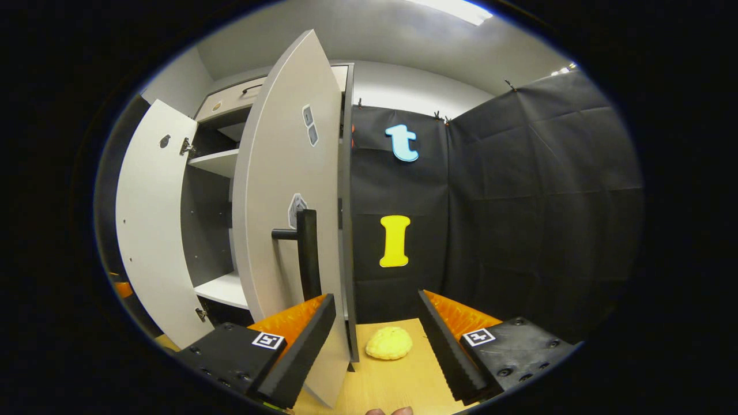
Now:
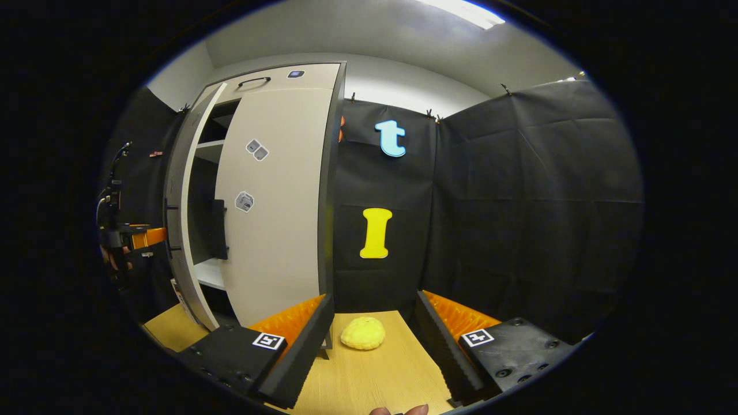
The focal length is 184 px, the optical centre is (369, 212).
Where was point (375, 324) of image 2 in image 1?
[401, 333]
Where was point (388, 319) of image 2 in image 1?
[413, 327]
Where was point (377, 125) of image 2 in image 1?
[387, 131]
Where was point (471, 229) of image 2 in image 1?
[492, 230]
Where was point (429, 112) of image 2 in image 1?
[436, 114]
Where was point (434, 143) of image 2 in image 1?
[446, 145]
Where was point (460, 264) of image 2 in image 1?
[483, 267]
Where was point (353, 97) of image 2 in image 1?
[359, 102]
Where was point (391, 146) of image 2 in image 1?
[404, 150]
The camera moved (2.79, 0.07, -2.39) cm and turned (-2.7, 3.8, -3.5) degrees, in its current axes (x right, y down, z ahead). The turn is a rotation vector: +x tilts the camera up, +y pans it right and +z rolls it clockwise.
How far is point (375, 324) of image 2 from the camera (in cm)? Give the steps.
In image 1: (401, 333)
Lens distortion: too large to triangulate
Depth ~ 58.5 cm
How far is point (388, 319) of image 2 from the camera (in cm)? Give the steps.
In image 1: (413, 327)
Lens distortion: too large to triangulate
Depth ~ 72.2 cm
